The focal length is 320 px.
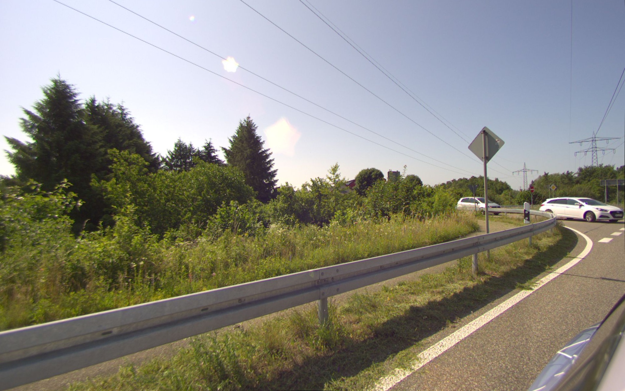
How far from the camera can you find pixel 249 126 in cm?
4253

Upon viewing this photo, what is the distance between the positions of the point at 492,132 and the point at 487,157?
0.53 metres

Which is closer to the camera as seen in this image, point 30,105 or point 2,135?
point 2,135

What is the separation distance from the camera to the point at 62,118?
24981 millimetres

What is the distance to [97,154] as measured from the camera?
86.3 ft

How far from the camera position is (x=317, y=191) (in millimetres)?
23341

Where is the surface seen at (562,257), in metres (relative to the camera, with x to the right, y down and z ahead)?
(6.12, 1.51, 7.79)

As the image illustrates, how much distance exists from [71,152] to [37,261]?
946 inches

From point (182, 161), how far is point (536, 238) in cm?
5975

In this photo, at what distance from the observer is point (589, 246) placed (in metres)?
9.43

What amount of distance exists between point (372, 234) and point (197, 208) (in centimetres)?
1557

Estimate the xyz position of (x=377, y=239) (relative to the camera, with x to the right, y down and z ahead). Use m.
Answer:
(2.12, 1.41, 9.98)

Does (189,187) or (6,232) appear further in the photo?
(189,187)

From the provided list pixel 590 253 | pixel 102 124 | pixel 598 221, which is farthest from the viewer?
pixel 102 124

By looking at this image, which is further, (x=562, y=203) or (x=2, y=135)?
(x=2, y=135)

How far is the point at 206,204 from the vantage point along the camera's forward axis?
2491 cm

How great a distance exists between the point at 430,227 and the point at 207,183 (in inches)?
668

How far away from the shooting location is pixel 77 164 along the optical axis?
24.7m

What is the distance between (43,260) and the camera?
5681 mm

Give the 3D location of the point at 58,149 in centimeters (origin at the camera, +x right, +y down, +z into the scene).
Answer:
(-1891, -307, 2448)

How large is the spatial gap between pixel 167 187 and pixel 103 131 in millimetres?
13400

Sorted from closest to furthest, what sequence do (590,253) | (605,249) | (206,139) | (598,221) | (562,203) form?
1. (590,253)
2. (605,249)
3. (598,221)
4. (562,203)
5. (206,139)

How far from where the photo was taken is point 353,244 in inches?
346
